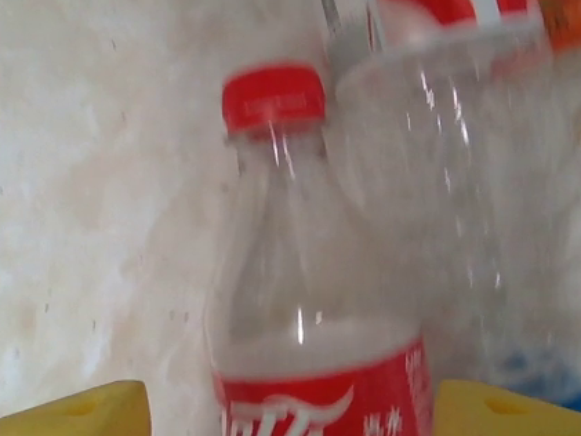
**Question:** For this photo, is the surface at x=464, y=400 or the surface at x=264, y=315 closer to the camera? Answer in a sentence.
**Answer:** Of the surface at x=464, y=400 and the surface at x=264, y=315, the shallower in depth is the surface at x=464, y=400.

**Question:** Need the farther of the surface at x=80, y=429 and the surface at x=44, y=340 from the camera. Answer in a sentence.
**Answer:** Comparing the surface at x=80, y=429 with the surface at x=44, y=340, the object at greater depth is the surface at x=44, y=340.

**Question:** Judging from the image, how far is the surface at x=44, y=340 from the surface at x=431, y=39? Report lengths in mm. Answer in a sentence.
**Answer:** The segment joining the surface at x=44, y=340 and the surface at x=431, y=39 has a length of 145 mm.

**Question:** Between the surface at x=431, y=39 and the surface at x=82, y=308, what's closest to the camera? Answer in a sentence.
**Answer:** Depth-wise, of the surface at x=431, y=39 and the surface at x=82, y=308, the nearer is the surface at x=431, y=39.

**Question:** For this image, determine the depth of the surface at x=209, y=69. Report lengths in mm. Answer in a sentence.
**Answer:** The camera sees the surface at x=209, y=69 at a depth of 187 mm.

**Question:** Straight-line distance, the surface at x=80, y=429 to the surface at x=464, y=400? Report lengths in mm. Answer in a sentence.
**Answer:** The real-world distance between the surface at x=80, y=429 and the surface at x=464, y=400 is approximately 55 mm.

